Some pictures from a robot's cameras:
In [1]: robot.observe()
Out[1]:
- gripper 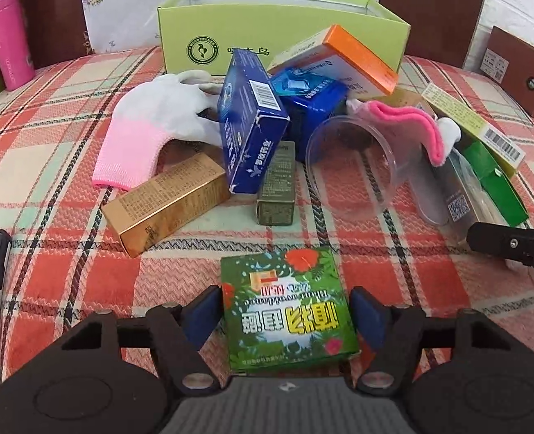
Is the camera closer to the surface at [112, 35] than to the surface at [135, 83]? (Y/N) N
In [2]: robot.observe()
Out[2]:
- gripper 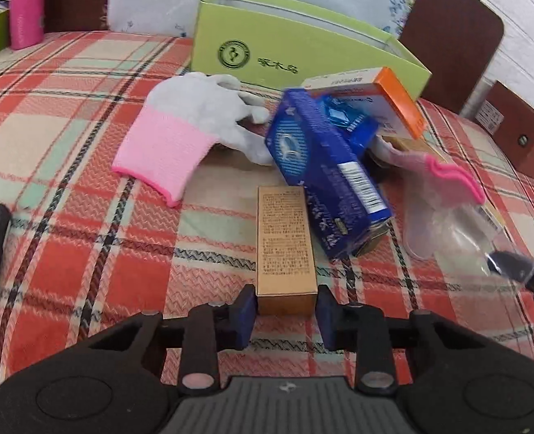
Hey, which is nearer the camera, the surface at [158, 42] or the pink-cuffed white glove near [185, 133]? The pink-cuffed white glove near [185, 133]
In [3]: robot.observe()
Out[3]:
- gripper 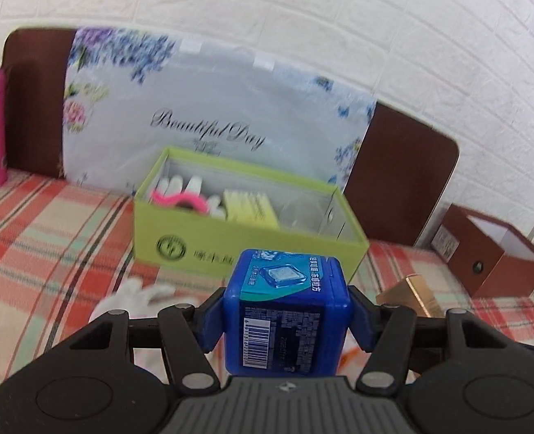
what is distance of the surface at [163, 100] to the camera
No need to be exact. About 40 cm
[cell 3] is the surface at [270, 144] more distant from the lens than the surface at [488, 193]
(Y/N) N
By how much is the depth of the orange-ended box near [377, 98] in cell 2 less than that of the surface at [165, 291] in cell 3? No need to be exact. 8 cm
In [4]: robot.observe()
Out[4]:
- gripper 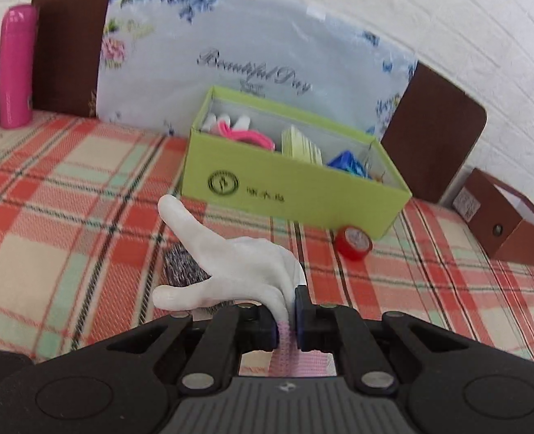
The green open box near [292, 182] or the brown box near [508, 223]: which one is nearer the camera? The green open box
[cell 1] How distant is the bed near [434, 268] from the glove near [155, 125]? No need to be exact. About 22 cm
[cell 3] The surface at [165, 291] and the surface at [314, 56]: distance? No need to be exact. About 38 cm
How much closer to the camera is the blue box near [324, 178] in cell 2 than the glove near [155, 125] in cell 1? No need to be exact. 3 cm
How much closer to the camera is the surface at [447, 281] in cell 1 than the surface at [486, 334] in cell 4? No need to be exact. 16 cm
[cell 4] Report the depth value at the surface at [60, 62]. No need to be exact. About 36 cm
